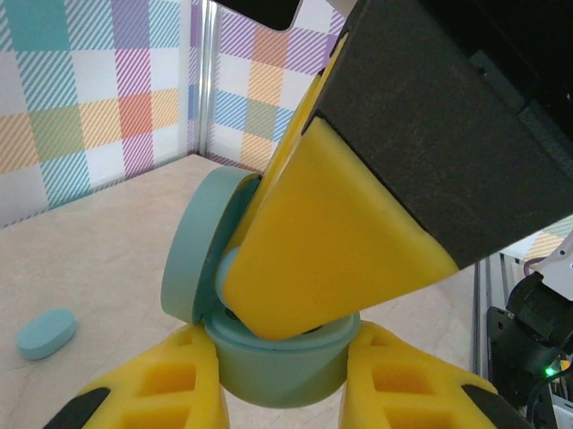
* **Distance (the spot at column 186, row 383, the pale-blue earbud seen at column 225, row 273):** 25 millimeters
* **lens-to-spot at column 222, row 219 distance:** 80 millimeters
* **camera-nearest of the spot at column 238, row 198 and the spot at column 471, row 411:** the spot at column 471, row 411
* **less depth (the light-blue charging case seen at column 282, row 366 vs the spot at column 492, row 115):** the spot at column 492, row 115
* **viewer distance to the pale-blue earbud seen at column 225, row 273:** 75 millimeters
* **greater camera distance (the spot at column 63, row 55, the spot at column 60, row 287):** the spot at column 63, row 55
* **straight-line distance the light-blue charging case seen at column 282, row 366 to the spot at column 471, row 411:** 37 millimeters
